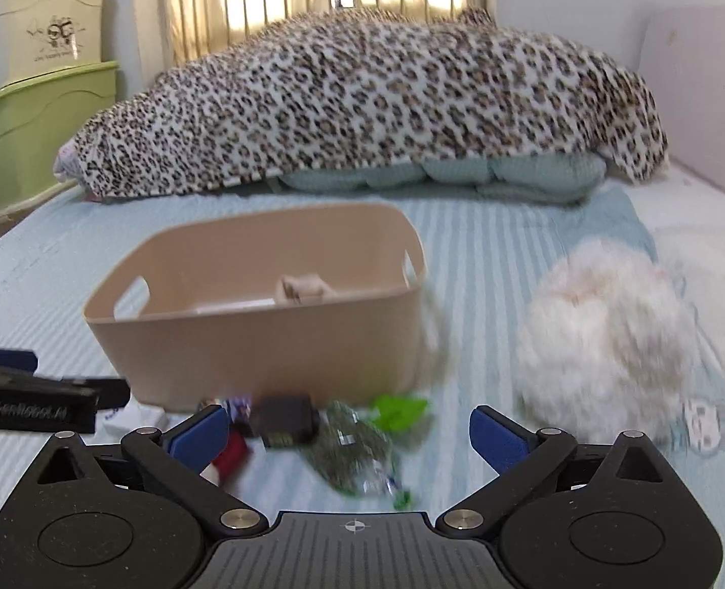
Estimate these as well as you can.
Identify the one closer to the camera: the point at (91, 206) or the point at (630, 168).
the point at (630, 168)
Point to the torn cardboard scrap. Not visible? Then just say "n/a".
n/a
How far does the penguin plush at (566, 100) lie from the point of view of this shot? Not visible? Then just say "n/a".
n/a
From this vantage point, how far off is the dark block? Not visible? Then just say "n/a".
27.3 cm
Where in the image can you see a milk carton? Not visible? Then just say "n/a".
n/a
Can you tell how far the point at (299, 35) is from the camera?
70.2 cm
